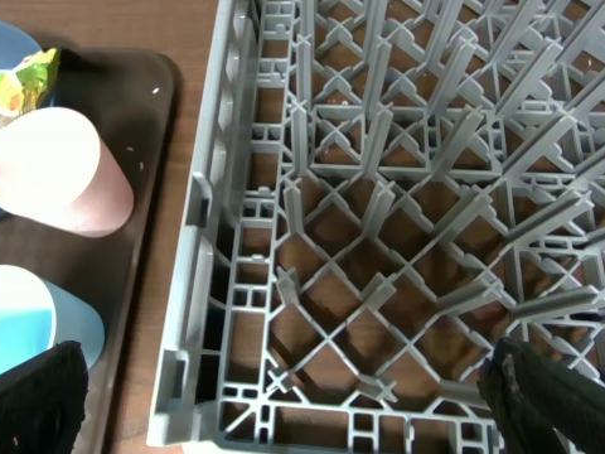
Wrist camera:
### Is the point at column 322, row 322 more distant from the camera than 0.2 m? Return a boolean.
true

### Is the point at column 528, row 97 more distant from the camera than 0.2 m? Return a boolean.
true

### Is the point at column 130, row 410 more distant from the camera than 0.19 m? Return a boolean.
true

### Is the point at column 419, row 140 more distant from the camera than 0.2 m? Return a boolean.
true

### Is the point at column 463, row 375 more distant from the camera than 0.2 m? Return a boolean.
true

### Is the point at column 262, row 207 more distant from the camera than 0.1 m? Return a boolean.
true

